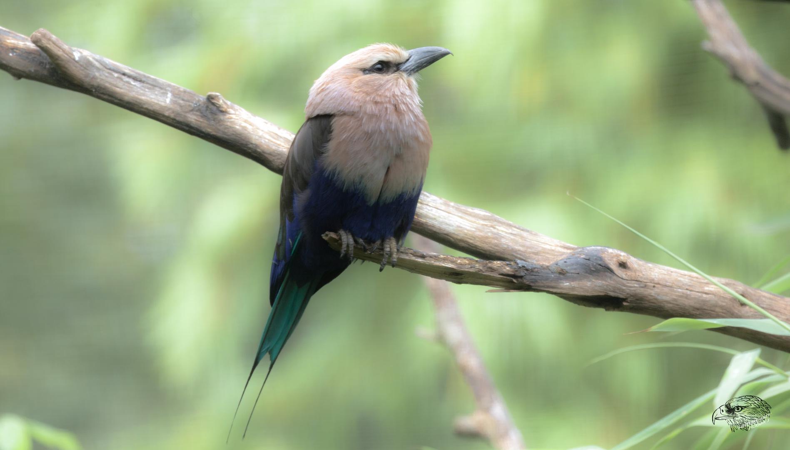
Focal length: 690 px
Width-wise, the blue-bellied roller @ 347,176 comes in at 3.8 in.
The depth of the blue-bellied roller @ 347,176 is 18.6 in.
